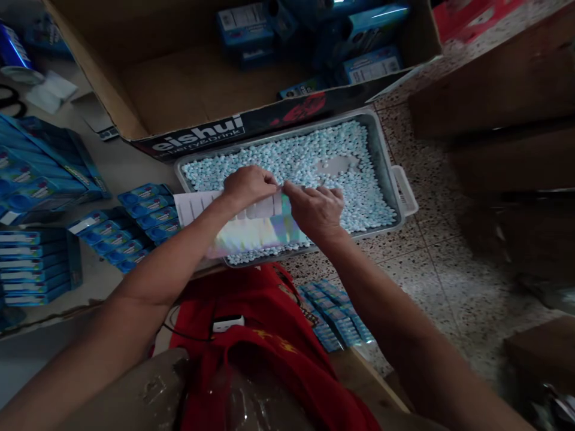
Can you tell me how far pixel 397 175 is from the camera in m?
1.16

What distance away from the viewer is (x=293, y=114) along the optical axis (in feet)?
1.22

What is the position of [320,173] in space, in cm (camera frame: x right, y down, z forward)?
(8.0, -14.2, 52.7)

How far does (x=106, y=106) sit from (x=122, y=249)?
0.34 meters

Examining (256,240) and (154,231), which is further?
(256,240)

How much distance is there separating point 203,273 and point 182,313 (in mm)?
158

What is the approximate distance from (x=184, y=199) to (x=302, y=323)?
46.0cm

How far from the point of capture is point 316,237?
13.76 inches

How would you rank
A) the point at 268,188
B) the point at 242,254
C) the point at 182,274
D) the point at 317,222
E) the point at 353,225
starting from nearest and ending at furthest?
the point at 182,274 < the point at 268,188 < the point at 317,222 < the point at 242,254 < the point at 353,225

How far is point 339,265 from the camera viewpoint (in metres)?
0.35

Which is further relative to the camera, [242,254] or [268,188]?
[242,254]

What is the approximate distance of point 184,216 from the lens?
0.31 metres

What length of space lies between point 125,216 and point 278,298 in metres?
0.48

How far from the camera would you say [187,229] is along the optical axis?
255mm

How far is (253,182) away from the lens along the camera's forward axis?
29.3cm

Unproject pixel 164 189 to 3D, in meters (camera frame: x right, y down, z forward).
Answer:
(-0.274, -0.080, 0.384)

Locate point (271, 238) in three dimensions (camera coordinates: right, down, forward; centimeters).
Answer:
(-4.1, 7.8, 48.8)

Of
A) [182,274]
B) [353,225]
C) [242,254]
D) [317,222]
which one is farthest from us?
[353,225]

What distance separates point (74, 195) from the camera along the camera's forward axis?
0.25 meters

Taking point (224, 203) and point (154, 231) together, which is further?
point (154, 231)

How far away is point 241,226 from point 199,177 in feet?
0.62

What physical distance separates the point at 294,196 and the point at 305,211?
41 millimetres

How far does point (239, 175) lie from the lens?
309mm
